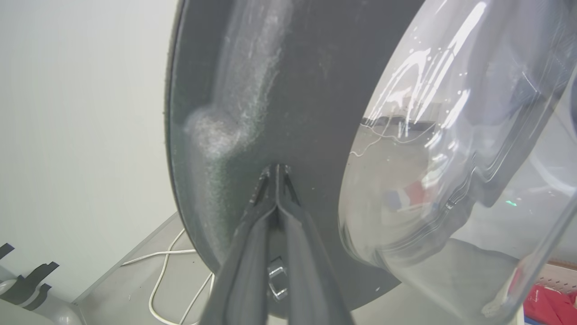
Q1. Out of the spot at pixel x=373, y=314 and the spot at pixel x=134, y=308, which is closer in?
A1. The spot at pixel x=373, y=314.

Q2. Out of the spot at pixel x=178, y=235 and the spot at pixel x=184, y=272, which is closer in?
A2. The spot at pixel x=184, y=272.

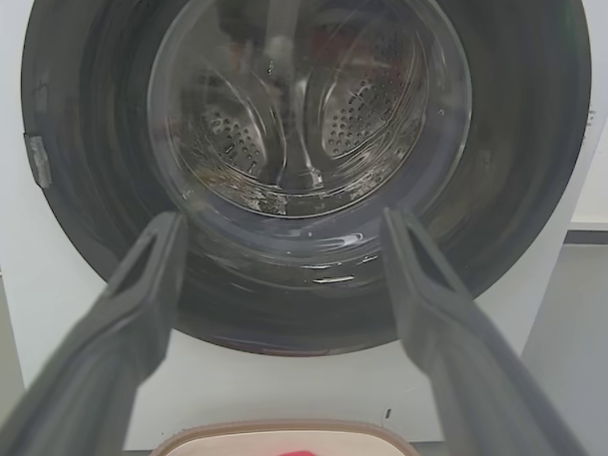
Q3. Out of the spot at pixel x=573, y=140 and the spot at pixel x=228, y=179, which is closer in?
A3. The spot at pixel x=573, y=140.

